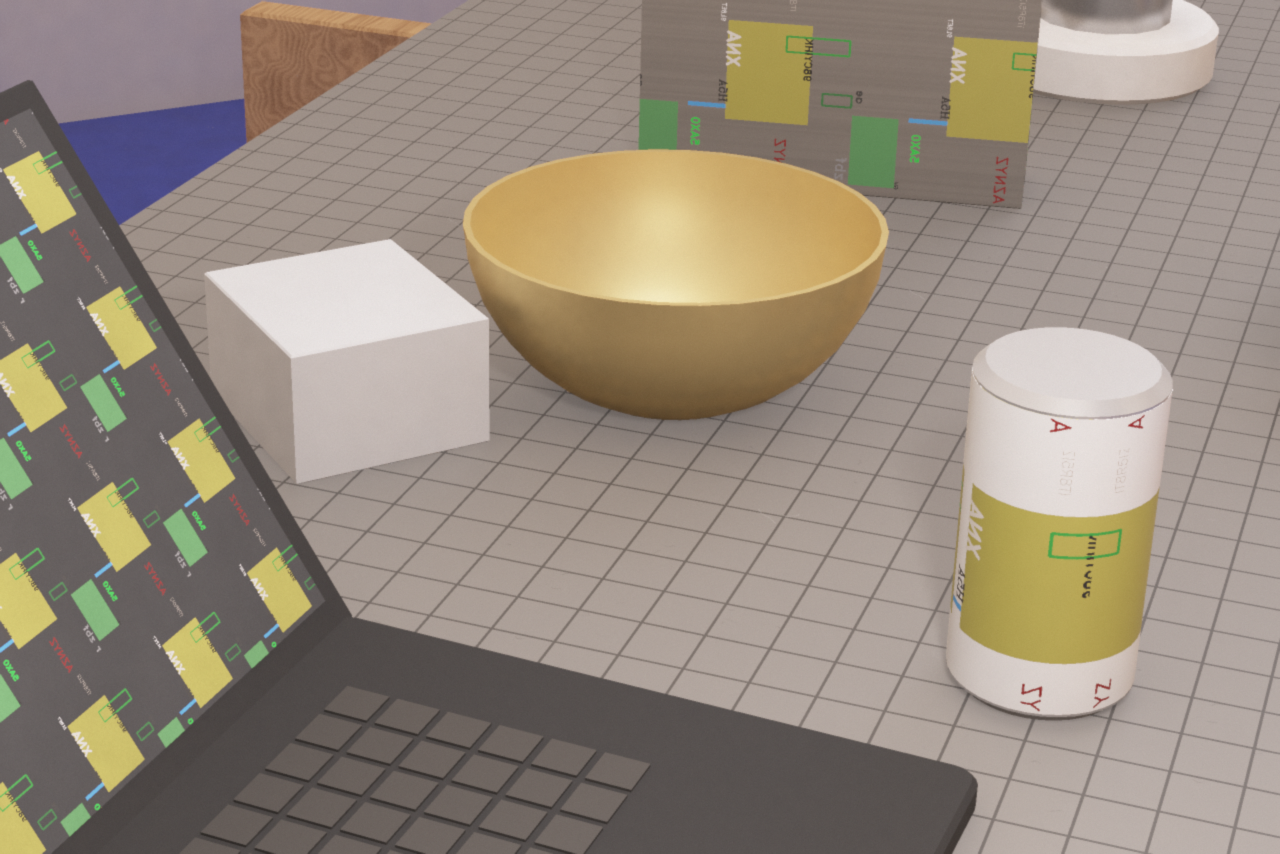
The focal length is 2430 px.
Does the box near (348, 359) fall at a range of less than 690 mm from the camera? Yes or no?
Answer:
no
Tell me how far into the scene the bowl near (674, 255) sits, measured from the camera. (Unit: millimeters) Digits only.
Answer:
1128
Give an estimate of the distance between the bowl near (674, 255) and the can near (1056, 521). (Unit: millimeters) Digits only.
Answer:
369
